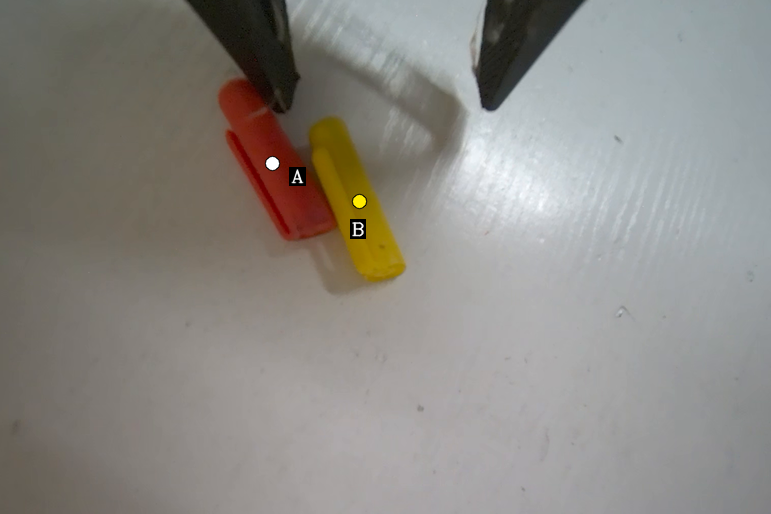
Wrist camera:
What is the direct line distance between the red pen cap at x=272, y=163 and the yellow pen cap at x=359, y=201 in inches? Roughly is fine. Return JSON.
{"value_in": 1}
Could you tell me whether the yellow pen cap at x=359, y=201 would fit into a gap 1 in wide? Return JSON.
{"value": true}
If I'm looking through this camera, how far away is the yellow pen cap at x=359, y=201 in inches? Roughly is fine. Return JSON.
{"value_in": 3}
